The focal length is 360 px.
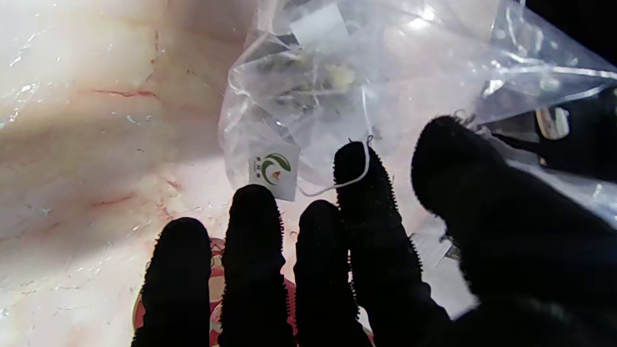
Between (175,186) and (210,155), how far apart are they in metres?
0.037

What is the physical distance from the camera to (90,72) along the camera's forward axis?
0.657 feet

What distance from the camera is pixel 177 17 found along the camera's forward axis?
0.233 meters

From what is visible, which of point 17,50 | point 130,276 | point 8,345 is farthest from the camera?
point 130,276

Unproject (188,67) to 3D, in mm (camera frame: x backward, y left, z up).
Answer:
(-249, 82, 72)

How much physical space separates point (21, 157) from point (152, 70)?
0.086 metres

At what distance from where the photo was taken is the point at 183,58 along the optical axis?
24.4 cm

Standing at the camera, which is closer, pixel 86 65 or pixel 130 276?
pixel 86 65

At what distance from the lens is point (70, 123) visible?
0.653ft

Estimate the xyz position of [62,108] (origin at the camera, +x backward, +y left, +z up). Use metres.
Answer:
(-0.194, 0.131, 0.034)

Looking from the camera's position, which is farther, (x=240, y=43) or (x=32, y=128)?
(x=240, y=43)

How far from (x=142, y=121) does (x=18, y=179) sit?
7.2cm

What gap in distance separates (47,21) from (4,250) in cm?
12.1

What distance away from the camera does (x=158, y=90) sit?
23.6 centimetres

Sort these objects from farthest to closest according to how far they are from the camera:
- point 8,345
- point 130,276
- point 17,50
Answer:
point 130,276 → point 8,345 → point 17,50

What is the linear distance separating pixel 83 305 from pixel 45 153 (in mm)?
107

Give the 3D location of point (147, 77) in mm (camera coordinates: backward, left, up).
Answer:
(-227, 100, 60)

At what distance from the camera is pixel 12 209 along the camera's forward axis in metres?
0.189

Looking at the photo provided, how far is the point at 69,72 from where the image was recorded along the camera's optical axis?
19.2 cm

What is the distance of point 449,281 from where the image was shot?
0.705m

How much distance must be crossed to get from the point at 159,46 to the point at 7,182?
113 millimetres

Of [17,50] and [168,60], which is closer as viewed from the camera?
[17,50]

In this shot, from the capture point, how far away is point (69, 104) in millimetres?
196
